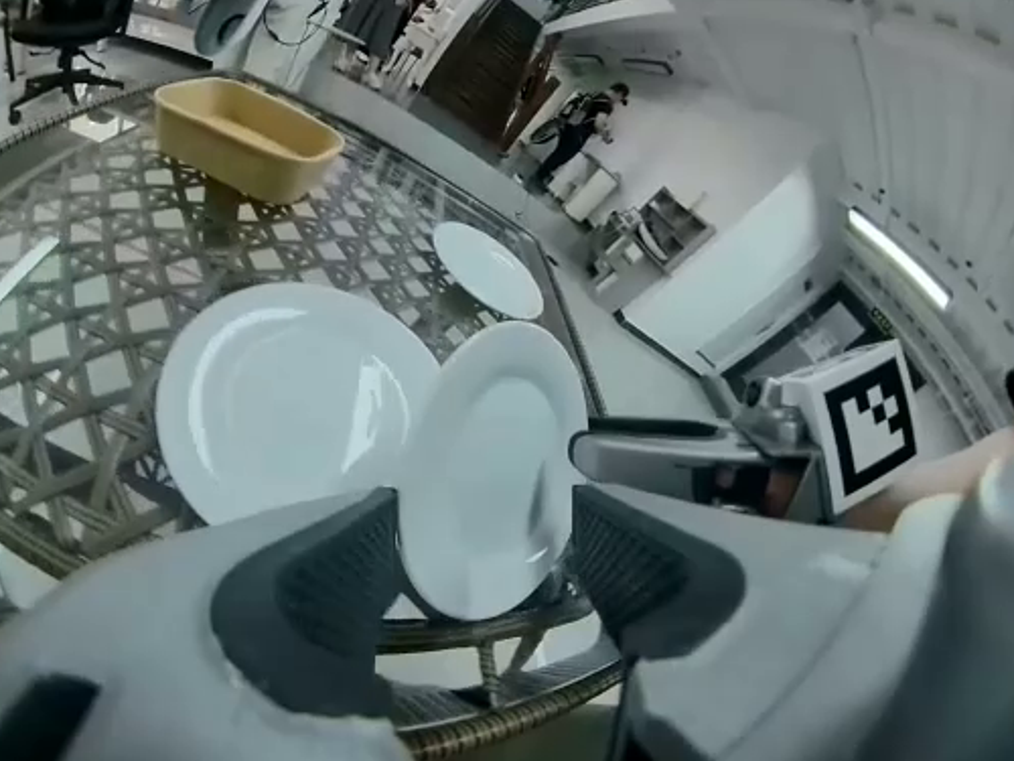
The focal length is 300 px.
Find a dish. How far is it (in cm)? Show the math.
Pixel: (491, 272)
Endpoints: (439, 228), (538, 315)
Apparent size = sqrt((538 - 439)^2 + (315 - 228)^2) = 132 px
Actual size ≈ 15.5 cm
Depth = focal length * actual size / apparent size = 300 * 15.5 / 132 = 35.2 cm
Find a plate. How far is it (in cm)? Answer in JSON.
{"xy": [293, 392], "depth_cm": 14.7}
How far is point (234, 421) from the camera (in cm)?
11.7
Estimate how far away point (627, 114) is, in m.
3.837
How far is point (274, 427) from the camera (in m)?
0.130
